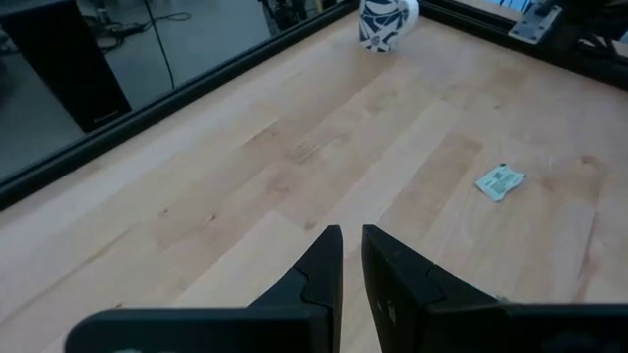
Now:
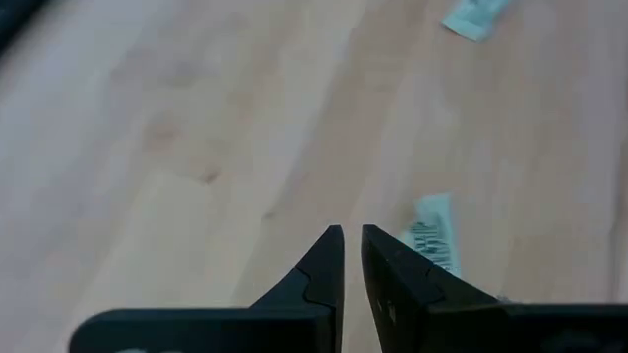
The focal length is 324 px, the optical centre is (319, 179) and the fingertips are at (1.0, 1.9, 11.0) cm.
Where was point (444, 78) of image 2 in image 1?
[470, 217]
